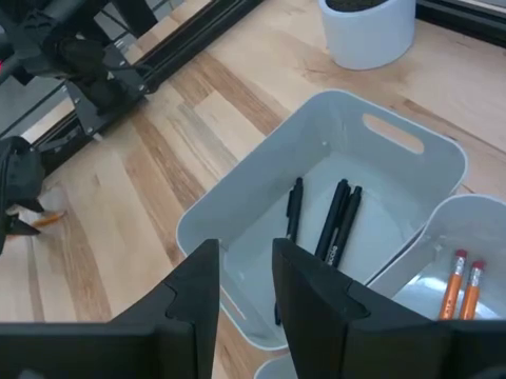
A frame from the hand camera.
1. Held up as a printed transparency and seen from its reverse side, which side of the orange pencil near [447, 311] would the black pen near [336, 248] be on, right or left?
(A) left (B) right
B
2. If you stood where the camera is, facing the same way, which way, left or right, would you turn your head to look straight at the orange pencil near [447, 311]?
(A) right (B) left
A
